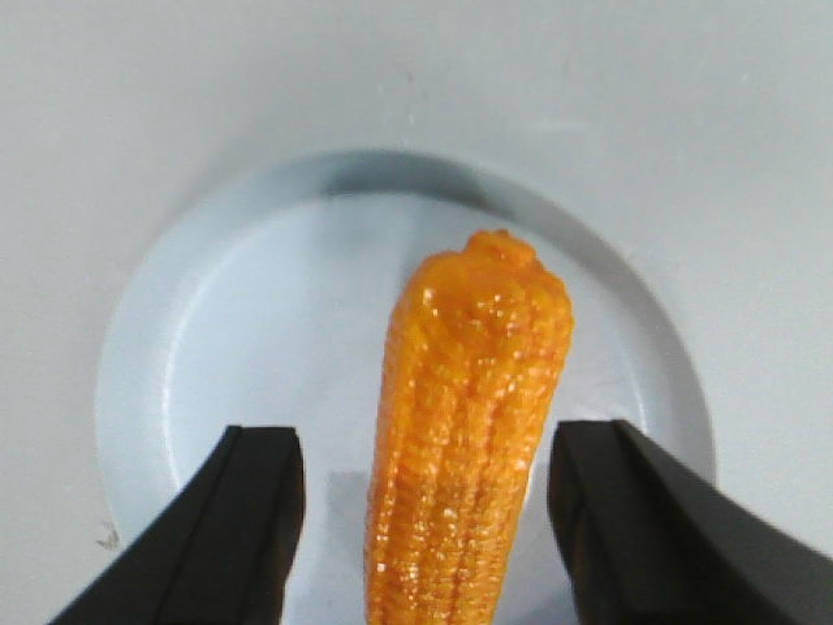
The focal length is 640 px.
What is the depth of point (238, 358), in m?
0.208
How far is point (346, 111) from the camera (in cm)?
18.4
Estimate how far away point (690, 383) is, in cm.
18.2
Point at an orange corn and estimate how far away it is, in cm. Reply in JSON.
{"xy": [482, 322], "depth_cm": 13.4}
